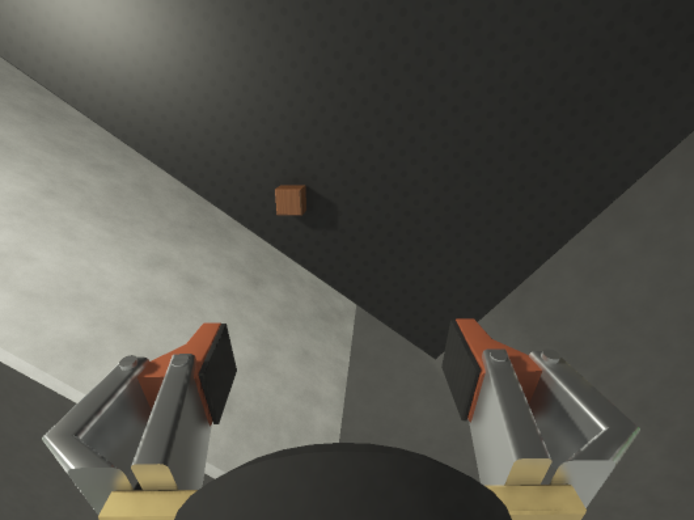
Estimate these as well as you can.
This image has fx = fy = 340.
Q: Can you tell how far the point at (282, 299) is from the camera?
A: 72.1 centimeters from the camera.
Q: Between the cube at (291, 199) and the point at (110, 296), which is at greater depth?
A: Farther: the point at (110, 296)
Q: What is the true 3D distance from the point at (25, 271) to the cube at (291, 199)?
A: They're about 36.9 centimeters apart.
Q: Which sits further from the lens, the point at (443, 260) or the point at (436, 0)?
A: My answer is the point at (443, 260).
Q: How far off is the point at (452, 184) from whoever took this picture?
A: It's roughly 33.7 centimeters from the lens.
Q: If you stretched a string from the point at (110, 296) straight to the point at (436, 0), how long would it be?
A: Just about 51.1 centimeters.
